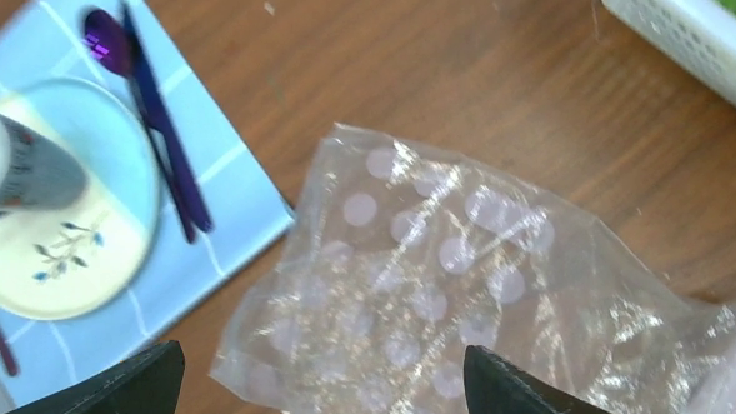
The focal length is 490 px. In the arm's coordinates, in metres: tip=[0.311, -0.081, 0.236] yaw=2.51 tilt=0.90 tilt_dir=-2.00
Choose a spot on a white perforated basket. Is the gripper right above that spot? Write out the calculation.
White perforated basket: at (657, 1)
Spot straight below the gripper: (402, 318)
Gap right in the image ≈ 0.139 m
Gap up in the image ≈ 0.167 m
Image right, in the arm's axes = (cos(yaw), sin(yaw)) = (cos(2.51), sin(2.51)) = (-0.807, 0.590)
Image up, in the arm's axes = (-sin(yaw), cos(yaw)) = (-0.590, -0.807)
Move = gap right × image right + gap up × image up = 0.139 × (-0.807, 0.590) + 0.167 × (-0.590, -0.807) = (-0.211, -0.053) m
Target = tip + move = (0.311, -0.081) + (-0.211, -0.053) = (0.100, -0.134) m
Distance to move = √((-0.211)² + (-0.053)²) = 0.218 m
Lined up (within 0.02 m)? 0.218 ≥ 0.02, so no
